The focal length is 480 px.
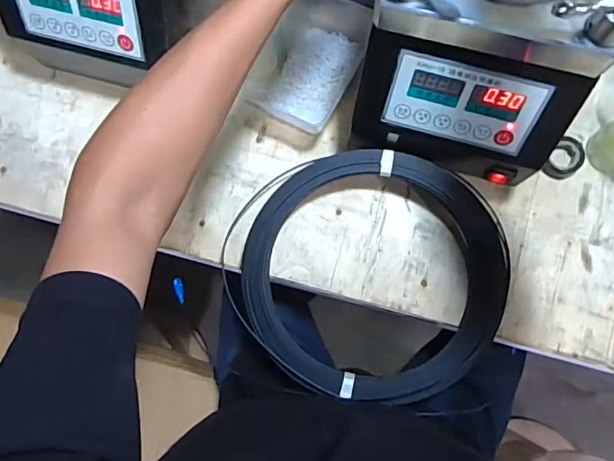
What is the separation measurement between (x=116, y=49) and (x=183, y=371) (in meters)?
0.463

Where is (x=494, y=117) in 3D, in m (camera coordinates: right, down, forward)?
(0.197, -0.119, 0.503)

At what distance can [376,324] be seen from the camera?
1461 mm

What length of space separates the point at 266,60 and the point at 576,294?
20.17 inches

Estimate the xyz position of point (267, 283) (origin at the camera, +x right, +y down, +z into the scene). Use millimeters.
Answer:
(-51, 67, 612)

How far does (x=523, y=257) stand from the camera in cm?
62.2

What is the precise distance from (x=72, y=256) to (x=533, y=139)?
457mm

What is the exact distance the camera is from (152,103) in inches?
13.21

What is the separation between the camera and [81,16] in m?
0.545

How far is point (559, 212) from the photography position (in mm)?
627

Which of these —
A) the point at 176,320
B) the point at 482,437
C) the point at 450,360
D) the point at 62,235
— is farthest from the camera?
the point at 176,320

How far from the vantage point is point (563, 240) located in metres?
0.621

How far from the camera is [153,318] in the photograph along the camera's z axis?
111.5 cm

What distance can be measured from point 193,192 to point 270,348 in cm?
23.5

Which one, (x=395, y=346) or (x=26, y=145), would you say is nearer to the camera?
(x=26, y=145)

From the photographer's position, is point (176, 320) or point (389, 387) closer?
point (389, 387)

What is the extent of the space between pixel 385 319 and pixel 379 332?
0.142 feet

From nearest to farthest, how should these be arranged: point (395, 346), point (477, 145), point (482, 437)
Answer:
point (477, 145), point (482, 437), point (395, 346)

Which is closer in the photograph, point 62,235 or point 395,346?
point 62,235

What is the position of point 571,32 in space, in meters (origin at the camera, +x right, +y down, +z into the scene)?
(0.229, -0.171, 0.414)

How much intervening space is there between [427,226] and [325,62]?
0.267 metres

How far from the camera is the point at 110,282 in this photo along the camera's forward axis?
28.3cm

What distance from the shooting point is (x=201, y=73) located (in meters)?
0.352
